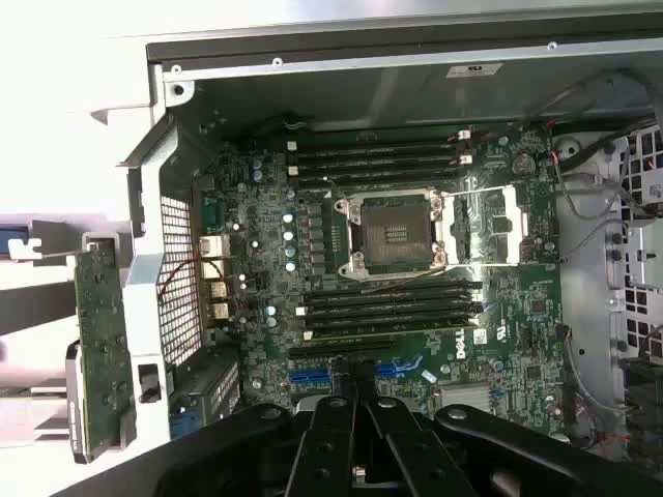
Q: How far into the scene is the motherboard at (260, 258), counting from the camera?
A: 35.0 cm.
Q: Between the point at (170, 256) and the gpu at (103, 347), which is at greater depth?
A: The gpu at (103, 347).
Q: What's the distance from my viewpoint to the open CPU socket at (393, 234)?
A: The depth is 34.9 cm.
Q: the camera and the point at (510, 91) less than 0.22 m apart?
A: no
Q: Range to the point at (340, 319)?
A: Somewhere near 35.0 cm.
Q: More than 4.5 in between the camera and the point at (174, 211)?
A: yes
